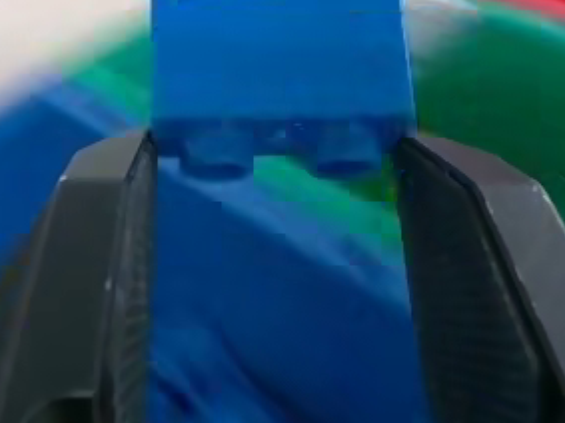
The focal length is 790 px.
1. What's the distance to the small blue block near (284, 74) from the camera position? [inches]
Looks like 3.7 in.
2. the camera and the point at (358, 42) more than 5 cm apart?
Yes.
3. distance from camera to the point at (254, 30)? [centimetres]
I'd say 9.6 cm.
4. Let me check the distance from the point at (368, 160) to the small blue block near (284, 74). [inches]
Around 0.6 in, point to point.
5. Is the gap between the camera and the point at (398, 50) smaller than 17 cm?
Yes.
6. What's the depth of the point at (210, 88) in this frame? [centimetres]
Maybe 9.4 cm.
